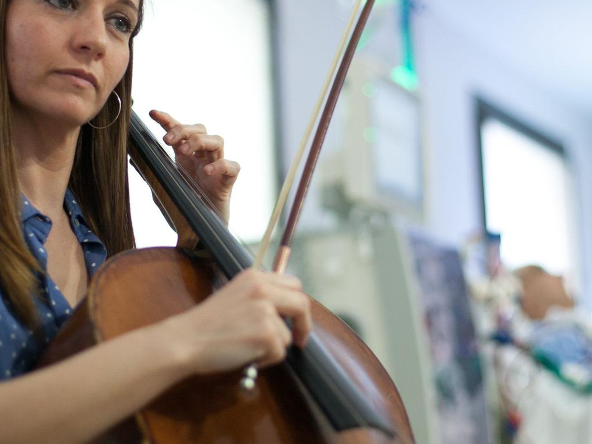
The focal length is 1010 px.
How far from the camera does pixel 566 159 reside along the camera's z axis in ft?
19.5

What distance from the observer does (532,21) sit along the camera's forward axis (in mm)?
4843

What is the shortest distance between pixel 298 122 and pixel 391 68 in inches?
15.1

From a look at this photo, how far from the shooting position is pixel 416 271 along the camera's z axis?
9.90ft

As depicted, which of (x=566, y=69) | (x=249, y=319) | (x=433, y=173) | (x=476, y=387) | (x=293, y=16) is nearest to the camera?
(x=249, y=319)

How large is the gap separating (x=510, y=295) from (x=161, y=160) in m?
2.55

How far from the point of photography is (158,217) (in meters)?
2.81

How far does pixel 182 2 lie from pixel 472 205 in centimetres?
216

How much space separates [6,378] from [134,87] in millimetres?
1867

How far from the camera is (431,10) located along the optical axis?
461 cm

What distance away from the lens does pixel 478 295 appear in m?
3.41

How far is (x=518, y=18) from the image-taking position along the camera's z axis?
481 cm

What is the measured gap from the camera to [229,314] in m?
0.76

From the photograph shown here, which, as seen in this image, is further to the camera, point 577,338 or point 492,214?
point 492,214

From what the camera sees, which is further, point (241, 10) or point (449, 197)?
point (449, 197)

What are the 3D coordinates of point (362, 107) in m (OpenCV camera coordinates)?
(0.21, -0.36, 3.21)

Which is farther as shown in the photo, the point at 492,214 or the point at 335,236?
the point at 492,214

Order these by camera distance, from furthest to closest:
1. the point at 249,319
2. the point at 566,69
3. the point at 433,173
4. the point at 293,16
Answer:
the point at 566,69 > the point at 433,173 > the point at 293,16 > the point at 249,319

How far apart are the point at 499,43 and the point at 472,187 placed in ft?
2.76

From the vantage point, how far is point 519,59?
5.37 meters

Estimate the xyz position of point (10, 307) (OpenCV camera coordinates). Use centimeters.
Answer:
(-26, 8, 92)

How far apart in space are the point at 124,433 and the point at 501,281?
113 inches

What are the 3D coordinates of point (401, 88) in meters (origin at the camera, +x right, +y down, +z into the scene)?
(0.36, -0.46, 3.44)
